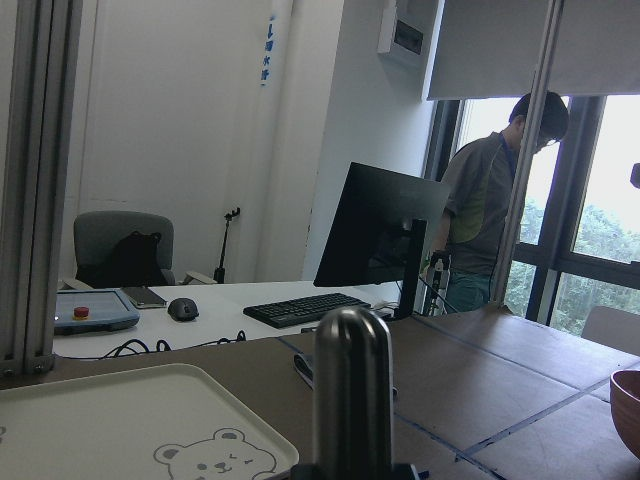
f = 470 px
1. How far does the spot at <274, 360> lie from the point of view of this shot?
0.812 m.
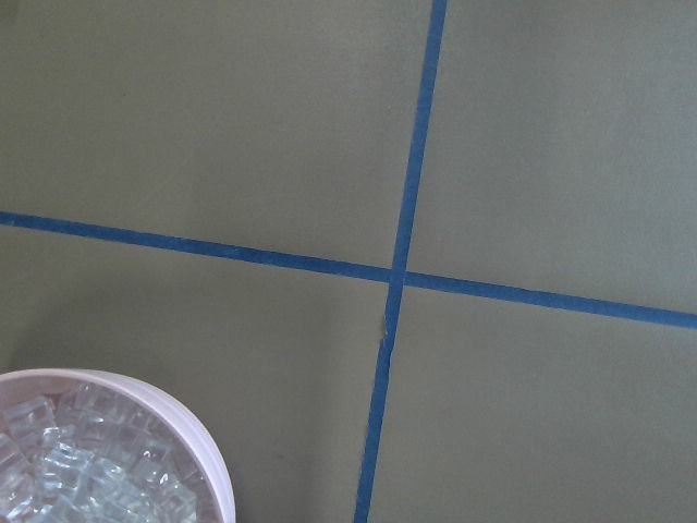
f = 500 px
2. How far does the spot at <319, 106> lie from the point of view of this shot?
0.363 m.
